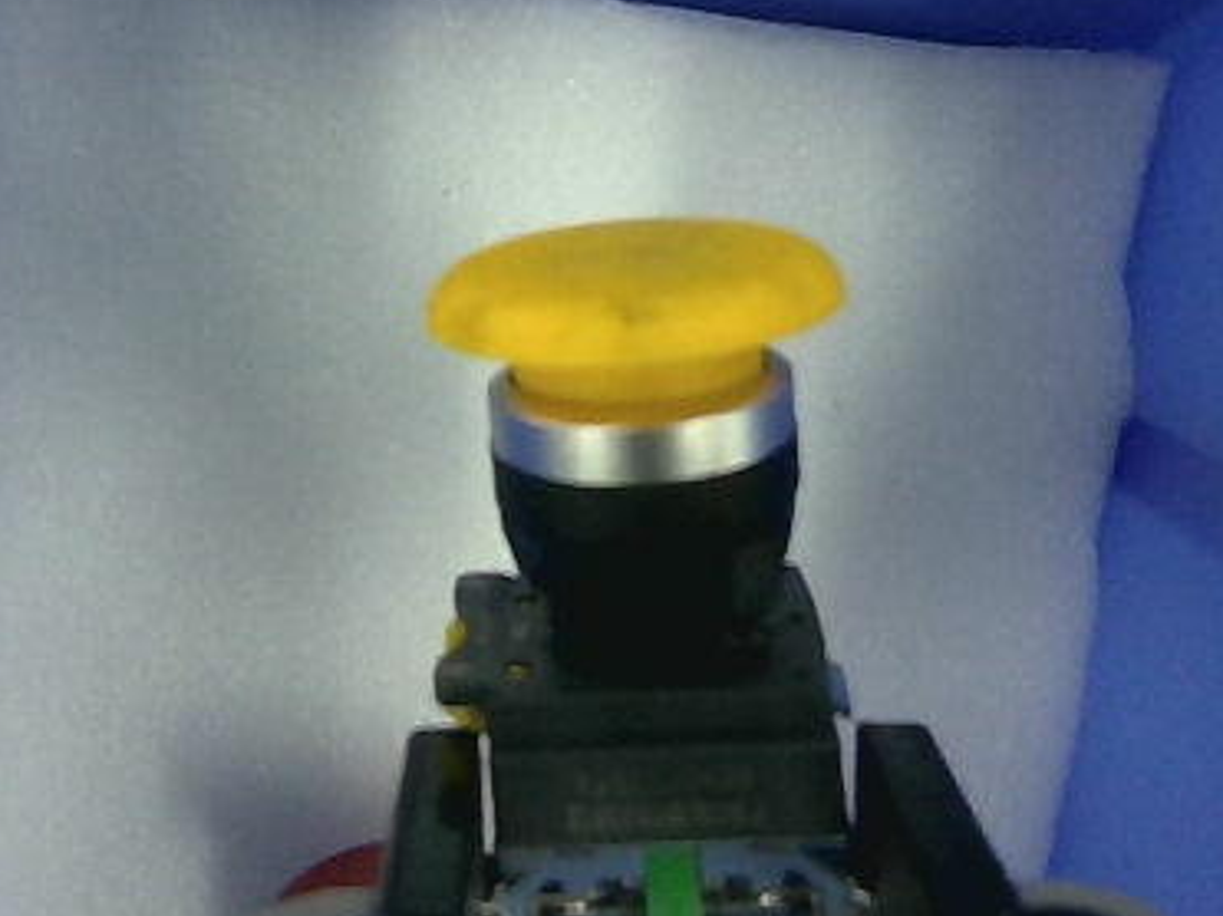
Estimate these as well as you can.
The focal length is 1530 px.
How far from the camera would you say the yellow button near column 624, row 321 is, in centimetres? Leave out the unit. 14.2
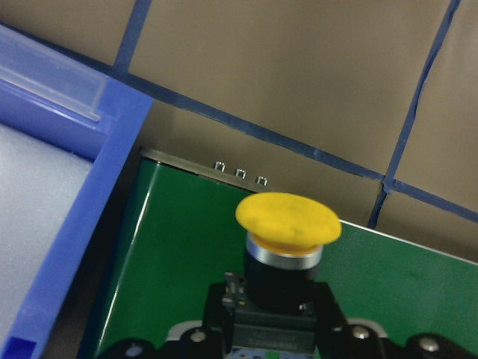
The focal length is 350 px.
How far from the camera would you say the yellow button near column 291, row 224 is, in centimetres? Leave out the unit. 14.0
